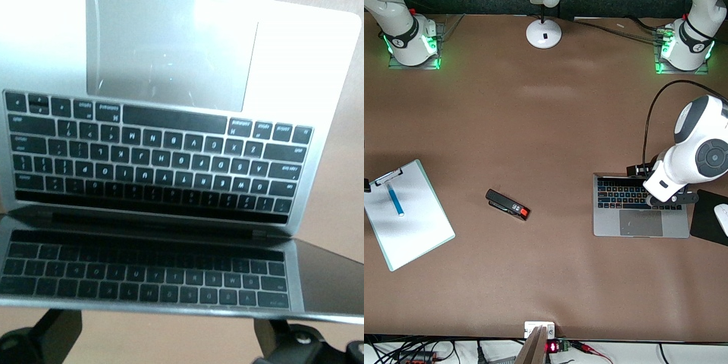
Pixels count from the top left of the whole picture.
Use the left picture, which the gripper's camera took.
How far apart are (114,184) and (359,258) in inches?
11.30

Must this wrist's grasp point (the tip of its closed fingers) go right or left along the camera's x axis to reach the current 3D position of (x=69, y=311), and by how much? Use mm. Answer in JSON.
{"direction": "left", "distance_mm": 45}

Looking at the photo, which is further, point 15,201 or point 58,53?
point 15,201

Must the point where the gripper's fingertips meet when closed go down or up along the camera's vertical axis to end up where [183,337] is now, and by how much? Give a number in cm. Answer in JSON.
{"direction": "down", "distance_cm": 13.4}

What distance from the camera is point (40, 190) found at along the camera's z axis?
28.4cm

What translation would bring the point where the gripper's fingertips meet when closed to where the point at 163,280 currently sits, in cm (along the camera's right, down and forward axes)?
(-0.4, -0.5, 1.0)

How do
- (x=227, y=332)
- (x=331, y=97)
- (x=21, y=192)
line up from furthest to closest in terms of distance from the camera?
1. (x=227, y=332)
2. (x=21, y=192)
3. (x=331, y=97)

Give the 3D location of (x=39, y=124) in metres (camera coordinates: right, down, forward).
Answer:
(-0.124, -0.050, 0.259)

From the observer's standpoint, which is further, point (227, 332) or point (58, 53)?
point (227, 332)

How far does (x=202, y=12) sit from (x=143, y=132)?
10.7 centimetres

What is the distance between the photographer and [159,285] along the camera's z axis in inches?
6.60

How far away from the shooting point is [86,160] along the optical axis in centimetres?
27.3

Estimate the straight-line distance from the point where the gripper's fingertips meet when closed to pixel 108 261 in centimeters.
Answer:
5.5

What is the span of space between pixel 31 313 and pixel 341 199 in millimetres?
377

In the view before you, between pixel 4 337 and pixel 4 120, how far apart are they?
0.207m

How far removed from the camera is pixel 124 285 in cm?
16.3

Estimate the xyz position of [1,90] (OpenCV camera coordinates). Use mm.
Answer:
(-151, -76, 247)

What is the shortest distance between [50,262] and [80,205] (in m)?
0.111

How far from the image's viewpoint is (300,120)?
26.2 cm

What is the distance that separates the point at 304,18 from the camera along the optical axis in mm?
232

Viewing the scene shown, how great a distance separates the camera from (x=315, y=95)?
0.836 ft

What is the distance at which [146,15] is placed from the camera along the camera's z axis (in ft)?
0.747

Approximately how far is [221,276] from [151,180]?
0.126 m

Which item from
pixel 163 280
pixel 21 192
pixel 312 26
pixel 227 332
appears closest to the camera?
pixel 163 280

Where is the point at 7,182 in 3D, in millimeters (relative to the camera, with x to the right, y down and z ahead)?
(-165, 0, 279)

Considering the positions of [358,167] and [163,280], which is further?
[358,167]

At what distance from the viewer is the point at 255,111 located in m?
0.259
